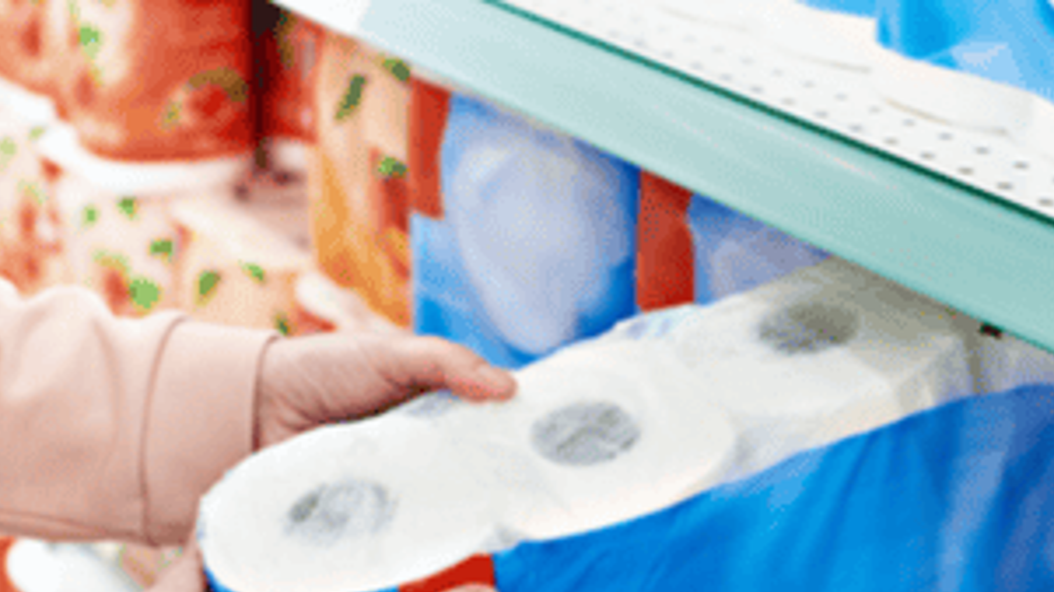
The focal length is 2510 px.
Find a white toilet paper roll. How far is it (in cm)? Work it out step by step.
Location: (351, 509)
Edges: (204, 551), (484, 471)
Size in the image = √((484 - 204)² + (551 - 471)²) = 291 px
Real size ≈ 11.0 cm
Distance = focal length · real size / size in the image = 2510 · 11.0 / 291 = 94.9 cm
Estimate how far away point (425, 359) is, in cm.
114.9
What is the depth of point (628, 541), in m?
0.94
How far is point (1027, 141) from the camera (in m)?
0.92
